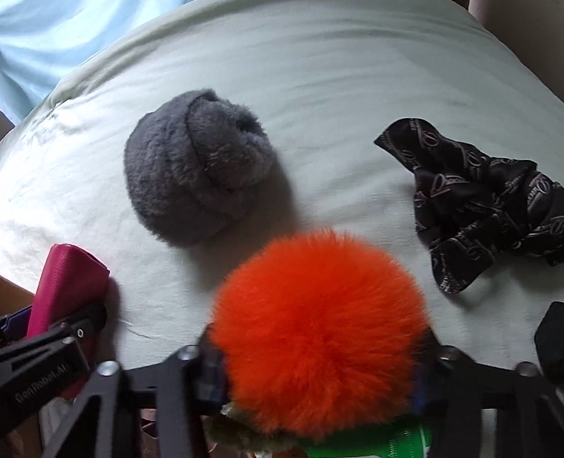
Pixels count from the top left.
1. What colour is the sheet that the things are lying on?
Pale grey-white
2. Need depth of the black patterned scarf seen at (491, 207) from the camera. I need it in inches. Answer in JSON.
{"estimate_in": 3.7}
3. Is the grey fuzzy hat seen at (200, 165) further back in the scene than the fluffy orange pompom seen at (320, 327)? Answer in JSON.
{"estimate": true}
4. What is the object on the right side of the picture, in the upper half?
A knotted piece of patterned cloth
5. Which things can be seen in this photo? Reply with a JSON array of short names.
["fluffy orange ball", "grey fuzzy bundle", "black patterned cloth", "dark pink object", "green object", "pale sheet", "black gripper"]
